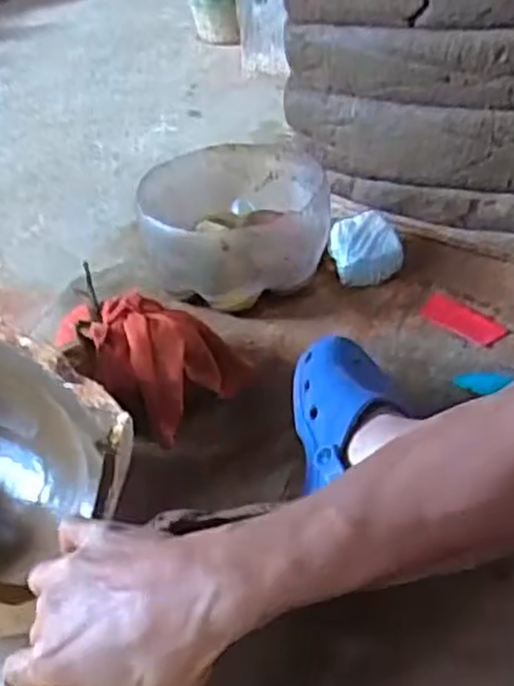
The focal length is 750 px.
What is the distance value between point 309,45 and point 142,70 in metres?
0.81

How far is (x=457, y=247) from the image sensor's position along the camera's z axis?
1026 millimetres

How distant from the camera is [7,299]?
101.5 cm

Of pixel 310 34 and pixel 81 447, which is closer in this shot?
pixel 81 447

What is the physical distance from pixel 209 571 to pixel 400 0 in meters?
0.76

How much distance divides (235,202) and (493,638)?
72.4 cm

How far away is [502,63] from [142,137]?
724mm

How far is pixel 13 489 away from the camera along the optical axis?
68.3 cm

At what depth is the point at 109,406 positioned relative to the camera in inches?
25.15

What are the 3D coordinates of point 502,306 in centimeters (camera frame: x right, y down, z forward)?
(29.1, -3.9, 91.3)

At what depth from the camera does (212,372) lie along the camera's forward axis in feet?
2.54

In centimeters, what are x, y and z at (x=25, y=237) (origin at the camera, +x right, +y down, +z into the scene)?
(-35.9, -15.8, 117.5)

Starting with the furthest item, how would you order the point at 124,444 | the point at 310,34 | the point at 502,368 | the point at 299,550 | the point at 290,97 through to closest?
the point at 290,97 > the point at 310,34 > the point at 502,368 > the point at 124,444 > the point at 299,550

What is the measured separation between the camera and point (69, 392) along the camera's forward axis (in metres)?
0.65

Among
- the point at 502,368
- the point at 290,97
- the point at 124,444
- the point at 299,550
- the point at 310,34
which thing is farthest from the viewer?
the point at 290,97

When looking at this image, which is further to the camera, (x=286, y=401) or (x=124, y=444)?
(x=286, y=401)

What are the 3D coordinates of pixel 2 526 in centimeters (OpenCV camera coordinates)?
(-23.4, 17.0, 66.7)

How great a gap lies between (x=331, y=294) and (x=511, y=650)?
529 mm

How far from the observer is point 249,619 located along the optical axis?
34.9cm

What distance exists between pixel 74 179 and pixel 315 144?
436 millimetres

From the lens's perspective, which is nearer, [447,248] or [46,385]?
[46,385]

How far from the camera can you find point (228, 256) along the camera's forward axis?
2.910 ft

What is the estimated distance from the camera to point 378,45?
95.2 cm
